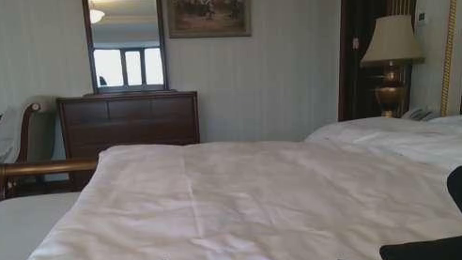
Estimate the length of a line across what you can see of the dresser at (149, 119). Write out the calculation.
True size ≈ 113.1 cm
Endpoints: (62, 129), (197, 115)
Apparent size = √((197 - 62)² + (129 - 115)²) = 136 px
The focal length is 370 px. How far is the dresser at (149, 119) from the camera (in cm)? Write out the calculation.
Depth = focal length · true size / apparent size = 370 · 113.1 / 136 = 307.7 cm
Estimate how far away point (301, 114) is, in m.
3.953
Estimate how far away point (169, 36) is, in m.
3.506
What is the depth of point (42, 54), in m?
3.312
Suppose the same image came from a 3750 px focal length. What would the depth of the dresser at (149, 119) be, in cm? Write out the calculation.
Depth = focal length · true size / apparent size = 3750 · 113.1 / 136 = 3118.6 cm
